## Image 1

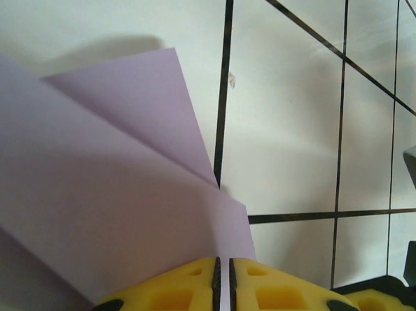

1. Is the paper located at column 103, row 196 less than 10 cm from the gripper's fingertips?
Yes.
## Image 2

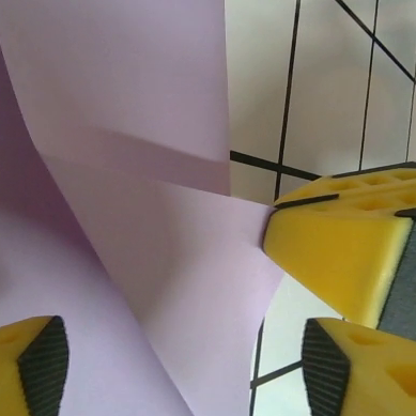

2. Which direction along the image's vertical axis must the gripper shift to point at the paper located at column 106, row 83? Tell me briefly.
Up, in the camera frame.
